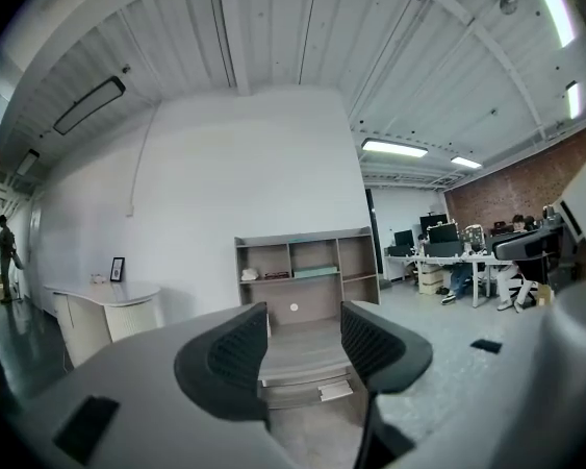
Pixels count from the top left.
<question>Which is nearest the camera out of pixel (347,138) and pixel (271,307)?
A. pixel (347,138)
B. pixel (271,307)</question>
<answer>B. pixel (271,307)</answer>
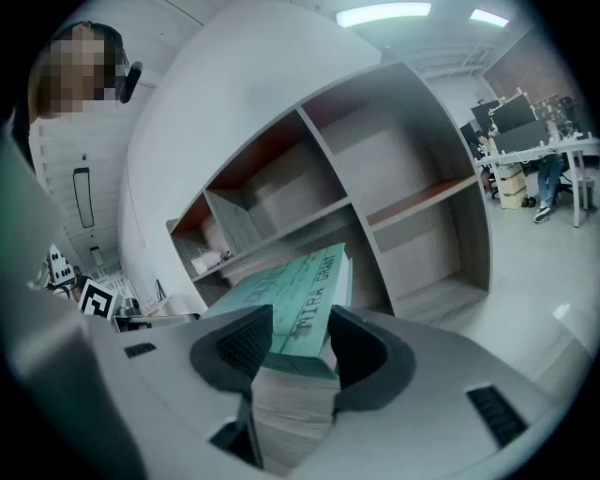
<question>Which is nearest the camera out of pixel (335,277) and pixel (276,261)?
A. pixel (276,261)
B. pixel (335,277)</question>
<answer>B. pixel (335,277)</answer>
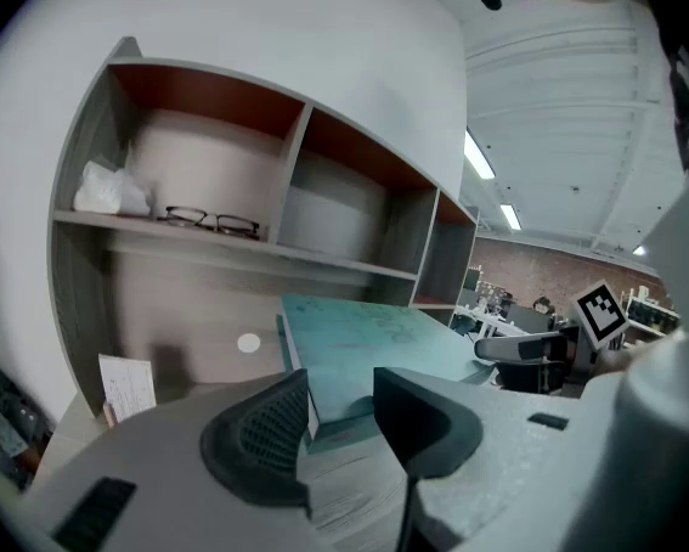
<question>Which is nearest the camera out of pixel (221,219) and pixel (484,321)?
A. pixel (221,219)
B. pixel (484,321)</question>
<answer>A. pixel (221,219)</answer>
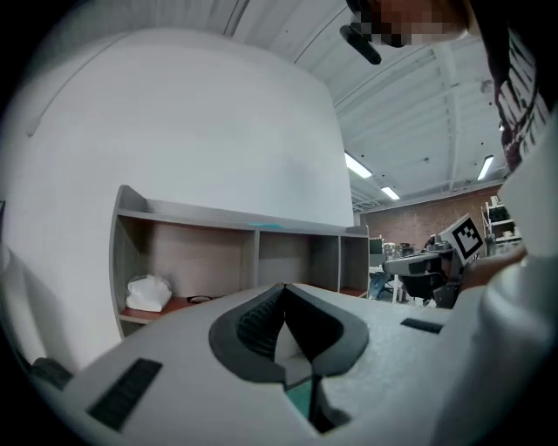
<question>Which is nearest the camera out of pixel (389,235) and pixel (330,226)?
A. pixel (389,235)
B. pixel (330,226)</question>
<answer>B. pixel (330,226)</answer>
